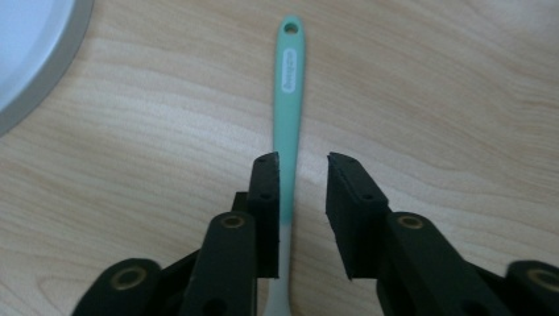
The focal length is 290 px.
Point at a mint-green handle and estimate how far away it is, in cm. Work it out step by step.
Position in the image: (290, 46)
Edges: (275, 119), (300, 120)
Size in the image = √((300 - 275)² + (120 - 119)²) = 25 px
Physical size ≈ 1.2 cm
Distance from the camera = focal length · physical size / size in the image = 290 · 1.2 / 25 = 13.9 cm
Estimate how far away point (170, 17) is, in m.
0.154
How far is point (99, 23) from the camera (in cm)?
15.4
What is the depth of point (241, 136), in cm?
14.4
